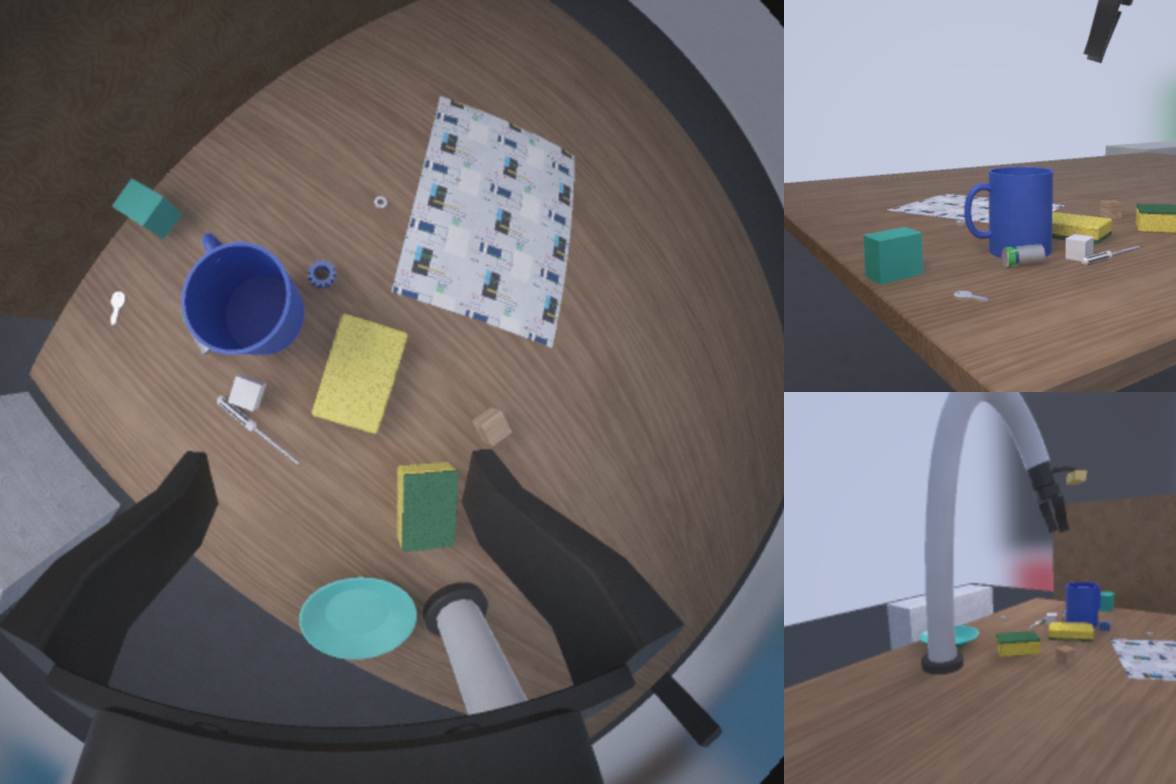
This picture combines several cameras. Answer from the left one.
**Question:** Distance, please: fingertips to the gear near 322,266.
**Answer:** 293 millimeters.

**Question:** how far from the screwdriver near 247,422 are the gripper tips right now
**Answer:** 278 millimeters.

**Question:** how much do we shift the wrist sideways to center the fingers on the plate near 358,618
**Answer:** Right 24 millimeters.

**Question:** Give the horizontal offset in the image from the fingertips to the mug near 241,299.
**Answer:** Left 108 millimeters.

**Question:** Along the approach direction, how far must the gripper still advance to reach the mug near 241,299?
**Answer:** 284 millimeters.

